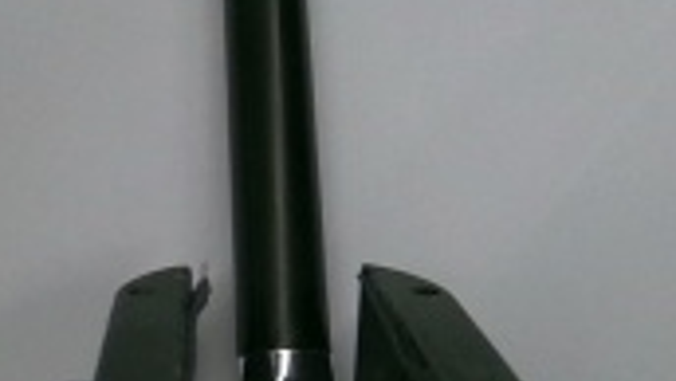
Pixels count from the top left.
Judging by eye, point (x=367, y=17) is 134 millimeters from the camera.
A string stretched from point (x=512, y=53) to point (x=367, y=17) would measure 22 millimeters.
The distance from the camera to point (x=512, y=53) comes out to 136 millimeters.
Point (x=127, y=88) is at a depth of 124 millimeters.
In terms of distance to the camera, between point (x=536, y=21) and point (x=379, y=269) the larger belongs to point (x=536, y=21).
In this image, the depth of point (x=214, y=198) is roughly 120 millimeters.
Point (x=552, y=166) is at a depth of 131 millimeters.
